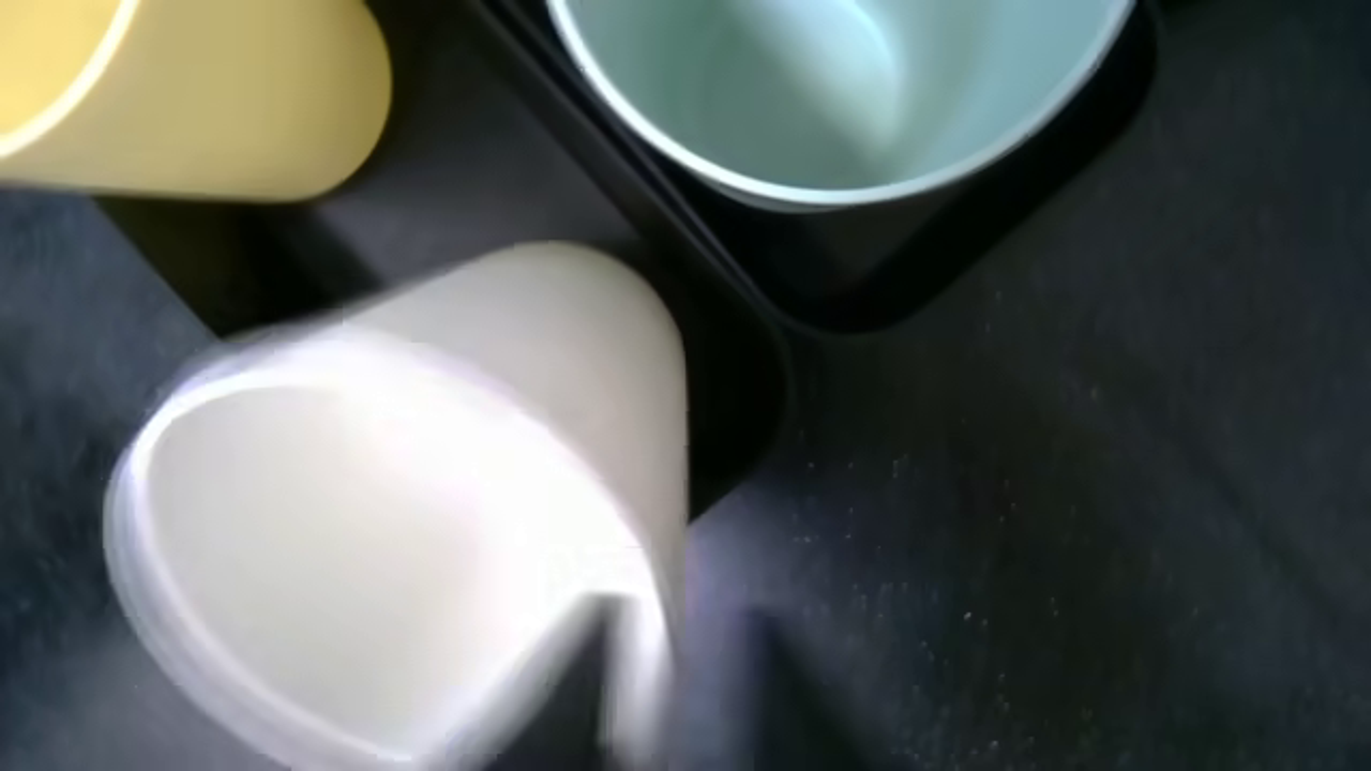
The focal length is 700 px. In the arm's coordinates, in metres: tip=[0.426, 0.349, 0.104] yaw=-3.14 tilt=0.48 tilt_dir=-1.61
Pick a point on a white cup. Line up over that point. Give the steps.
White cup: pixel (303, 560)
Going straight down, the gripper lands at: (708, 463)
Offset right in the picture ≈ -0.063 m
Offset up in the picture ≈ 0.002 m
Picture right, in the arm's axes = (cos(yaw), sin(yaw)) = (cos(-3.14), sin(-3.14)) = (-1.000, -0.002)
Picture up, in the arm's axes = (-sin(yaw), cos(yaw)) = (0.002, -1.000)
Move = offset right × picture right + offset up × picture up = -0.063 × (-1.000, -0.002) + 0.002 × (0.002, -1.000) = (0.063, -0.002) m
Target = tip + move = (0.426, 0.349) + (0.063, -0.002) = (0.489, 0.347) m
Length of the move = √(0.063² + (-0.002)²) = 0.063 m
Lined up to begin with (within 0.02 m)? 0.063 ≥ 0.02, so no
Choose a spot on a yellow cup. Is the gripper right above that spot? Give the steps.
Yellow cup: pixel (178, 97)
Going straight down, the gripper lands at: (708, 463)
Offset right in the picture ≈ -0.079 m
Offset up in the picture ≈ 0.074 m
Picture right, in the arm's axes = (cos(yaw), sin(yaw)) = (cos(-3.14), sin(-3.14)) = (-1.000, -0.002)
Picture up, in the arm's axes = (-sin(yaw), cos(yaw)) = (0.002, -1.000)
Move = offset right × picture right + offset up × picture up = -0.079 × (-1.000, -0.002) + 0.074 × (0.002, -1.000) = (0.079, -0.074) m
Target = tip + move = (0.426, 0.349) + (0.079, -0.074) = (0.505, 0.275) m
Length of the move = √(0.079² + (-0.074)²) = 0.108 m
Lined up (within 0.02 m)? 0.108 ≥ 0.02, so no
